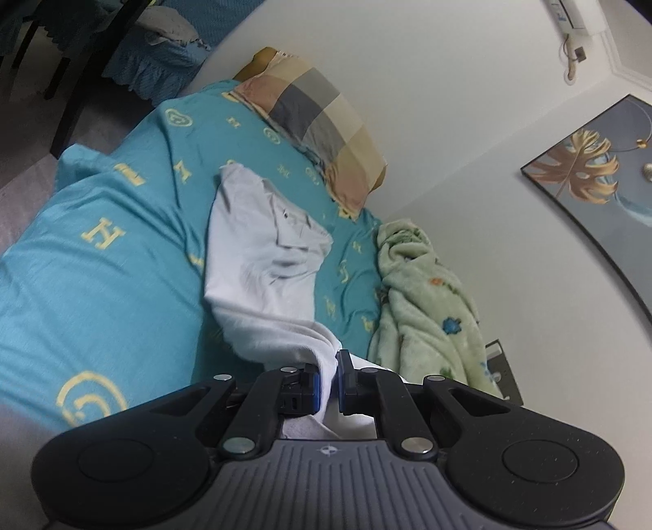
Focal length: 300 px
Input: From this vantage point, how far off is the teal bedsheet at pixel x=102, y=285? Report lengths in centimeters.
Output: roughly 26.4 centimeters
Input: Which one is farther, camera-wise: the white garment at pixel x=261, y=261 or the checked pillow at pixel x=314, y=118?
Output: the checked pillow
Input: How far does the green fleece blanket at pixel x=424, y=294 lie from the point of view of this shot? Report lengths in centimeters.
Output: roughly 78.1 centimeters
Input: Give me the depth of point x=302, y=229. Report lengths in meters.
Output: roughly 0.639 meters
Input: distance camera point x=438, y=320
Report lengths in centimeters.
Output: roughly 71.4 centimeters
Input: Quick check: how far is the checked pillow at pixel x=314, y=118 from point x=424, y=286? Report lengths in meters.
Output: roughly 0.758 meters
